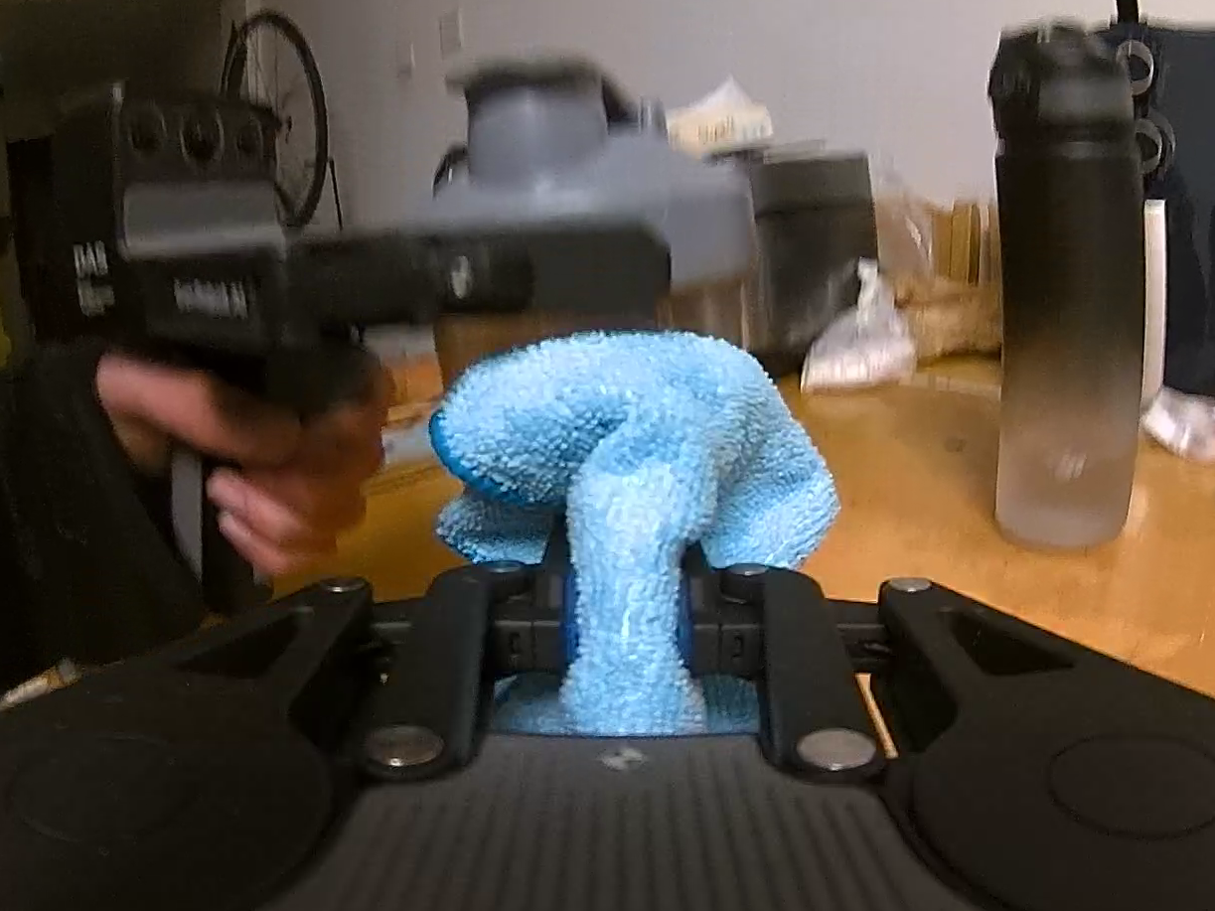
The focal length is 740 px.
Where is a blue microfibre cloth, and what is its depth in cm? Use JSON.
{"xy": [663, 444], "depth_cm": 10.9}
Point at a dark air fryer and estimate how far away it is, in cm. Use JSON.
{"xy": [1209, 98], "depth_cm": 37.5}
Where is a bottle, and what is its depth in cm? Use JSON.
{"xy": [1071, 228], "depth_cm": 27.3}
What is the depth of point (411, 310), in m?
0.144
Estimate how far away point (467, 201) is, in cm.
16.2
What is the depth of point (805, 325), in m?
0.665
